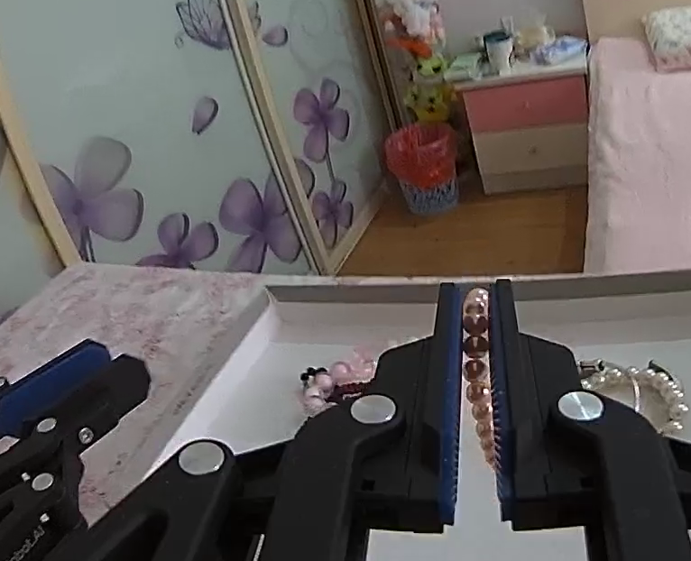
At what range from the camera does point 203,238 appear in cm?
140.2

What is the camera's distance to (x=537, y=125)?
69.04 inches

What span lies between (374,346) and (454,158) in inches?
67.82

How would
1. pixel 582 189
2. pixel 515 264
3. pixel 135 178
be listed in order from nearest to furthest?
pixel 135 178, pixel 515 264, pixel 582 189

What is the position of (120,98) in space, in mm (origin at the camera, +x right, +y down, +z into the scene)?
(-526, -373, 1142)

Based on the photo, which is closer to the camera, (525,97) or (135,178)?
(135,178)

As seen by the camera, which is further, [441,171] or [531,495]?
[441,171]

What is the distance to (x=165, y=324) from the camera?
0.474 meters

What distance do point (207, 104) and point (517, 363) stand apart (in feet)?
4.728

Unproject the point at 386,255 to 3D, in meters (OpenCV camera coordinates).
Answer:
(0.140, -0.085, 1.897)

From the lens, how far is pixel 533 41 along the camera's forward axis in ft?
5.809

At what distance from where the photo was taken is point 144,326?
48.3cm

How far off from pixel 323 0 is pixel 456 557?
1952mm

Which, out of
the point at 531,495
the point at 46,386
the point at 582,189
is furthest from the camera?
the point at 582,189

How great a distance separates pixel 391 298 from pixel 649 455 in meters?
0.304

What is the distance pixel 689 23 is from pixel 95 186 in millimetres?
1724

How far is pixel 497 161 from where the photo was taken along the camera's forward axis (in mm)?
1903

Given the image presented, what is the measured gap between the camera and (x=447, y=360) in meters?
0.093

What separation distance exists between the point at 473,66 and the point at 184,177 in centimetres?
110.2

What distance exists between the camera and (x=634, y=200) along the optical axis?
0.913 meters

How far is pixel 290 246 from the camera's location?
1.732m

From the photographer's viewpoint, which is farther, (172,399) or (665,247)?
(665,247)

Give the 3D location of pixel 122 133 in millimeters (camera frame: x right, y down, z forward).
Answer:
(-515, -299, 1156)
